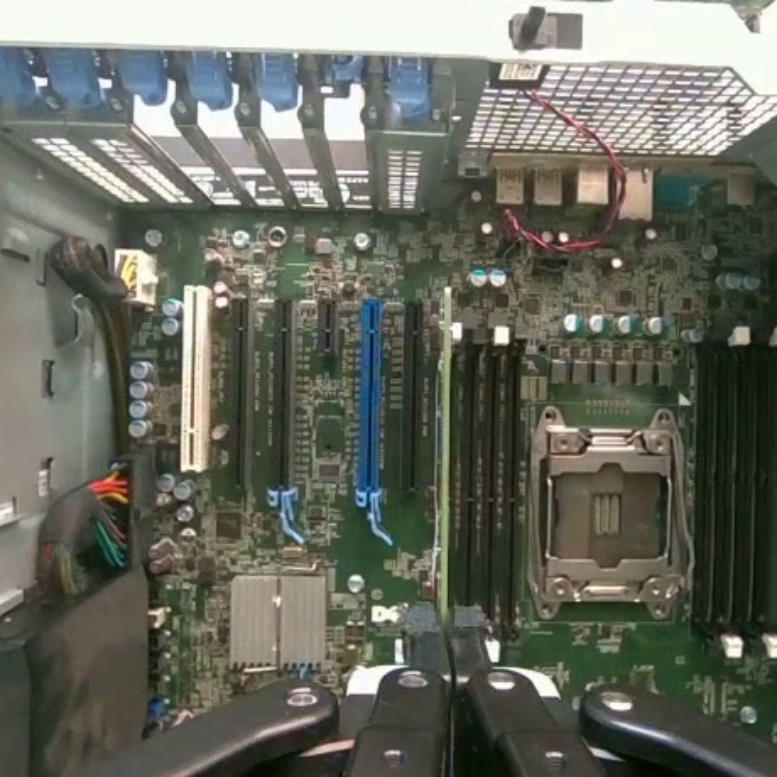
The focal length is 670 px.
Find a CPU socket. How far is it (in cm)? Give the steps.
Location: (607, 527)
Endpoints: (608, 429), (608, 602)
Span in pixels = 602 − 429 = 173 px
Actual span ≈ 8.3 cm
Distance = focal length × actual span / span in pixels = 670 × 8.3 / 173 = 32.1 cm
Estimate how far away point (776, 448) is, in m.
0.326
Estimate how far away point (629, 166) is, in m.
0.295
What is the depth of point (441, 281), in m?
0.323
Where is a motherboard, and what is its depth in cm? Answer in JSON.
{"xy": [394, 412], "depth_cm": 32.0}
